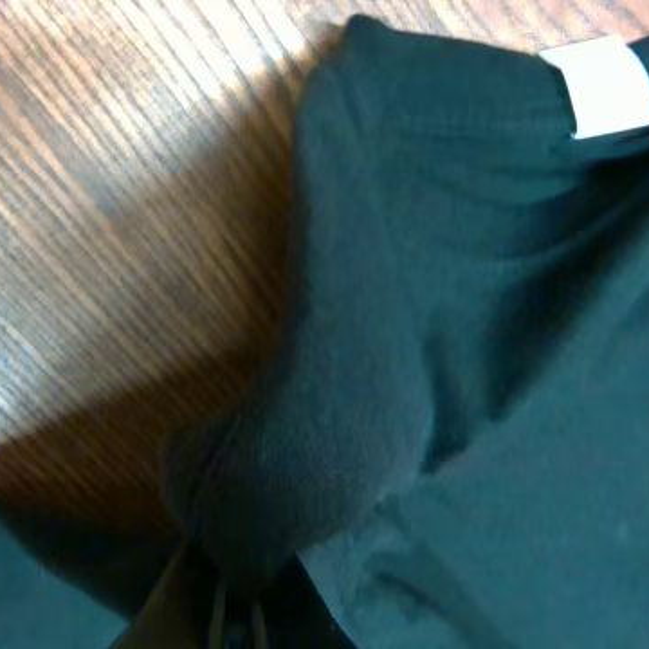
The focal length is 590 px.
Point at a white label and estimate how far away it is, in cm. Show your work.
Pixel: (604, 73)
Edge pixels: (587, 41), (615, 132)
Apparent span = √((615 - 587)² + (132 - 41)²) = 95 px
Actual span ≈ 3.2 cm
Distance = focal length · actual span / apparent span = 590 · 3.2 / 95 = 19.9 cm
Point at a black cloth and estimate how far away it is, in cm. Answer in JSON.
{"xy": [512, 442], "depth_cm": 21.2}
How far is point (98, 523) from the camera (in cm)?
18.5
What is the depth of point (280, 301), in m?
0.185
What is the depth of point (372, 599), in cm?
21.3
